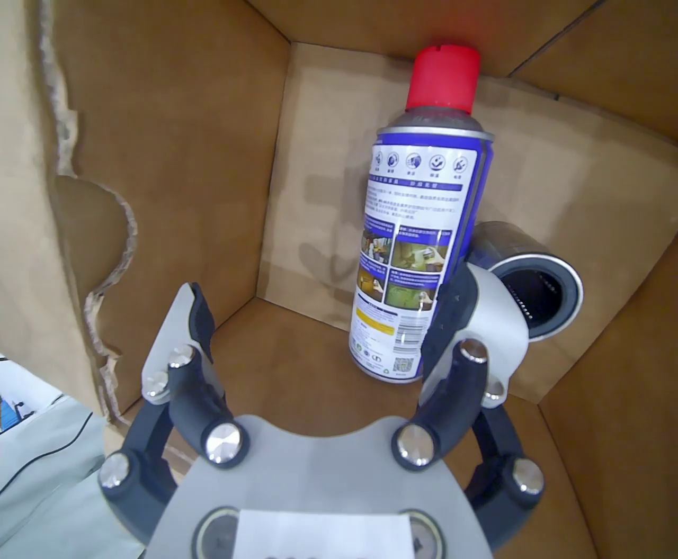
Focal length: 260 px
Looking at this photo, what's the depth of pixel (272, 29)?
=> It's about 13.7 cm away.
Looking at this photo, what's the depth of the cardboard box at (159, 159)?
=> It's about 10.4 cm away.
Looking at this photo, what's the depth of pixel (491, 468)?
=> It's about 6.4 cm away.
